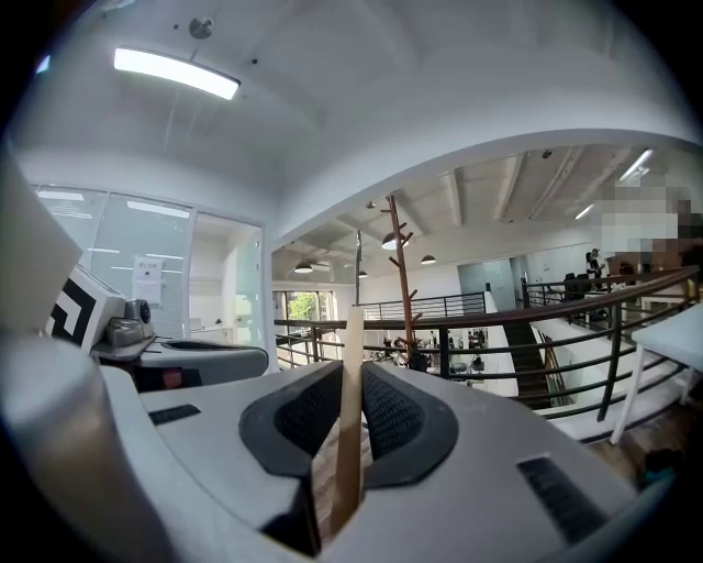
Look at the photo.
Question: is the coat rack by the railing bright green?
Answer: no, it's reddish brown

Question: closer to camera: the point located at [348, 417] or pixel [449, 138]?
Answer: the point located at [348, 417]

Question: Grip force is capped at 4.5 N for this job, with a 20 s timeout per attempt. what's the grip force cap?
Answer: 4.5 N

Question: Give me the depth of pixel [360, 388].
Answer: ~0.10 meters

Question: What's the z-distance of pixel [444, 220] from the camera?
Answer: ~5.32 meters

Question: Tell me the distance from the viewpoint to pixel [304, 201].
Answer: ~2.07 meters

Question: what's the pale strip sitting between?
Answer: the two black gripper fingers

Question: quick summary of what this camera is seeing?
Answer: A fisheye view from a grey gripper with black fingers around a pale strip, on an upper floor with a curved dark railing, a brown coat rack, glass partitions and a staircase beyond.

